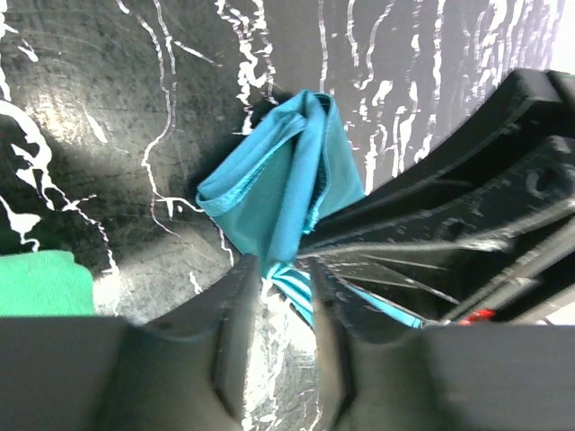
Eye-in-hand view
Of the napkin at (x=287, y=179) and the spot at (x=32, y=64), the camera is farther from the napkin at (x=287, y=179).
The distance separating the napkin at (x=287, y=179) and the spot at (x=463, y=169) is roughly 7.3 cm.
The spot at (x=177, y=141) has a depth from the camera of 14.6 cm.
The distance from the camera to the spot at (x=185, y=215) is 15.8 cm.
